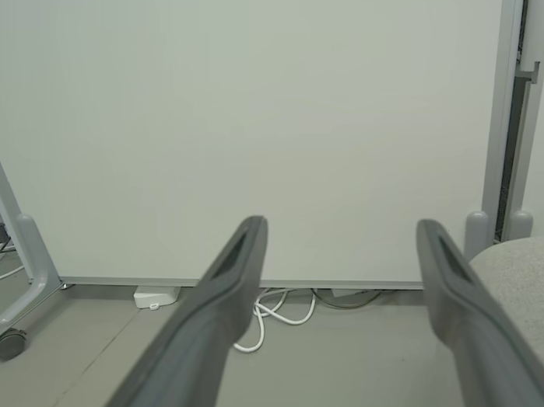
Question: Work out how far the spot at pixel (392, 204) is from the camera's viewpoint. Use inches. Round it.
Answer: 27 in

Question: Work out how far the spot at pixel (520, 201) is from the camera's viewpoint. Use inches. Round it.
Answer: 24 in

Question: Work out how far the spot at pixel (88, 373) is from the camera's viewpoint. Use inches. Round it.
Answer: 31 in

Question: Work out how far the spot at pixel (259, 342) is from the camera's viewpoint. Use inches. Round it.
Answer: 31 in

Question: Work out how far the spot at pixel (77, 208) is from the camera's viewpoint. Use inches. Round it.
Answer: 35 in

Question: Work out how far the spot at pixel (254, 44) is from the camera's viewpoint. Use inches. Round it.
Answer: 25 in

